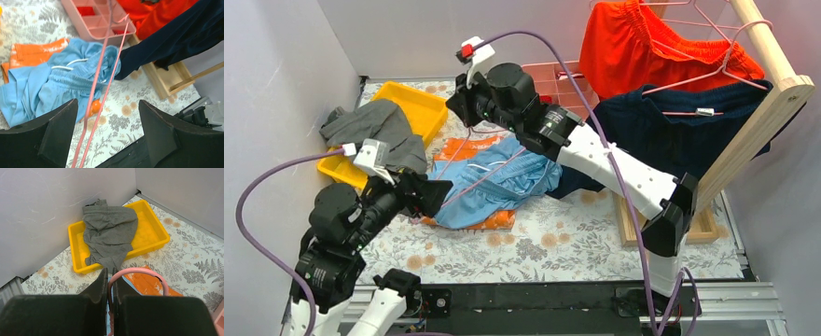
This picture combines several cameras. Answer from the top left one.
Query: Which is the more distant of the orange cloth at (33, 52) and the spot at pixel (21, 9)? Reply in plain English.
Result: Depth comparison of the orange cloth at (33, 52) and the spot at pixel (21, 9): the farther is the spot at pixel (21, 9).
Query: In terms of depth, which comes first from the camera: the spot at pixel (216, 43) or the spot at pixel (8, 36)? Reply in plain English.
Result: Of the two, the spot at pixel (216, 43) and the spot at pixel (8, 36), the one nearest the camera is the spot at pixel (8, 36).
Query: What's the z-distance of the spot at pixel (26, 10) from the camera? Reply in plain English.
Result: The camera depth at the spot at pixel (26, 10) is 517 mm.
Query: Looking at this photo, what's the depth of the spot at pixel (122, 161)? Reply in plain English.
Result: Relative to the camera, the spot at pixel (122, 161) sits at a depth of 439 mm.
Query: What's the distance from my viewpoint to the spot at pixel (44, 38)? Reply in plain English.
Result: From where the picture was taken, the spot at pixel (44, 38) is about 500 mm away.
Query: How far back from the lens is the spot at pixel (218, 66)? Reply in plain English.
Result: The z-distance from the camera to the spot at pixel (218, 66) is 480 mm.
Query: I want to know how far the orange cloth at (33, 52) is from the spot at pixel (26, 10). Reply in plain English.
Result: The direct distance between the orange cloth at (33, 52) and the spot at pixel (26, 10) works out to 220 mm.
